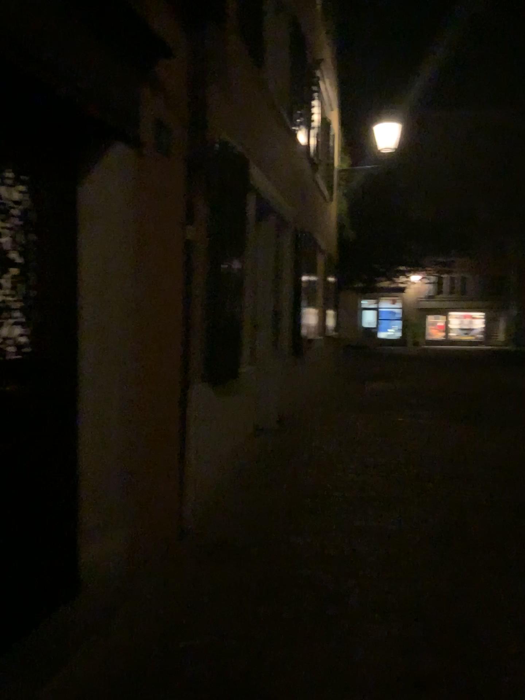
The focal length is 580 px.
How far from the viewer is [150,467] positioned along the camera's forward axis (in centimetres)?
279

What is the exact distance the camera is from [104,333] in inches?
102

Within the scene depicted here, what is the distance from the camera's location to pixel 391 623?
2510mm

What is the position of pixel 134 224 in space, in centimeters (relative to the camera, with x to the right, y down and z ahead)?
(-57, -53, 262)

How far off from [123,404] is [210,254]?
1.20 meters

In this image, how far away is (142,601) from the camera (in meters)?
2.58

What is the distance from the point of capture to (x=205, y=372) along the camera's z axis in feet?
11.5

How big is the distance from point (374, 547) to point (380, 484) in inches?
44.8

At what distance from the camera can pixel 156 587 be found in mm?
2713

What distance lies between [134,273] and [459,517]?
2598 mm

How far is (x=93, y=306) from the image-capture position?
2.57 meters

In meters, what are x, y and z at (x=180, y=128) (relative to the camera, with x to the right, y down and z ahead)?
(-0.42, -1.12, 3.06)

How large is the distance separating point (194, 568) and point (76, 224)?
69.5 inches

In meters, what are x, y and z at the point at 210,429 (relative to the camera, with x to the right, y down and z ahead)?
(-0.32, 0.55, 3.72)

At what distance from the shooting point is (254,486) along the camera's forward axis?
14.0 feet

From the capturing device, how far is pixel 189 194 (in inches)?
125

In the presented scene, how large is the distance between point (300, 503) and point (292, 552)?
781 mm
